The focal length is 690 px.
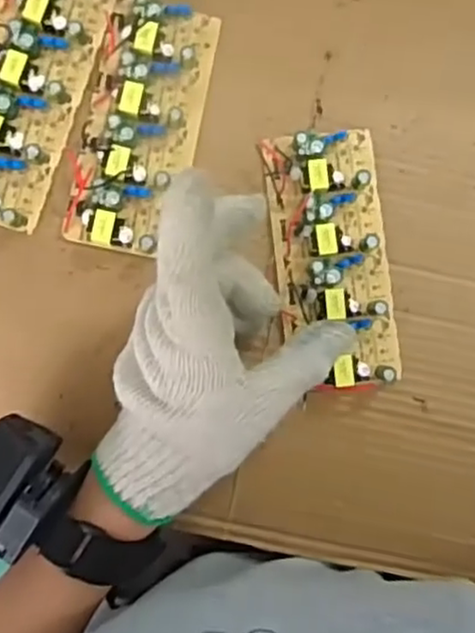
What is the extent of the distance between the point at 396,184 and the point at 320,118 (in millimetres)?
57

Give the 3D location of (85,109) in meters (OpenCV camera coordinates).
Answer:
(-0.082, -0.112, 0.368)

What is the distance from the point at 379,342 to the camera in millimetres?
373

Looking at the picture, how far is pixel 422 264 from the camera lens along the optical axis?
15.03 inches

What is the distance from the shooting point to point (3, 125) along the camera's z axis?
35.3 centimetres

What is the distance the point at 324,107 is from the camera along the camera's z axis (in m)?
0.38

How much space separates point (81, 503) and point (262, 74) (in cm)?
24.6

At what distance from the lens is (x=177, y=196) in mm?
283

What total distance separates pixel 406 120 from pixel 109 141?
16.5cm

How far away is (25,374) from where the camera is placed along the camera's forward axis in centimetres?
36.2

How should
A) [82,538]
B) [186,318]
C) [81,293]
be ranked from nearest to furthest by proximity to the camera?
[186,318]
[82,538]
[81,293]

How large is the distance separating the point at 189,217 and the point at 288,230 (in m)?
0.10

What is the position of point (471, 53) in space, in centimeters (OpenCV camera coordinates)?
(13.5, -15.1, 38.4)

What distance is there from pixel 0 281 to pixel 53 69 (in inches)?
4.56

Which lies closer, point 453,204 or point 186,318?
point 186,318

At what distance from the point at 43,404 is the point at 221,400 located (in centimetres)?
10.9

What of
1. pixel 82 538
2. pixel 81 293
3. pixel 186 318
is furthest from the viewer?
pixel 81 293

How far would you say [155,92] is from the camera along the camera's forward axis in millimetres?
370

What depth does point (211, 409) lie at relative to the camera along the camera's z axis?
308 millimetres

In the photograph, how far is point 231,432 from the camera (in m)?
0.32

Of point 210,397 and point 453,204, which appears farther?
point 453,204

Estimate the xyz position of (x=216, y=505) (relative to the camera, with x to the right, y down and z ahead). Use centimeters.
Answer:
(-1.1, 10.2, 37.9)

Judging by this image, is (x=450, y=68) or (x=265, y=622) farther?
(x=450, y=68)
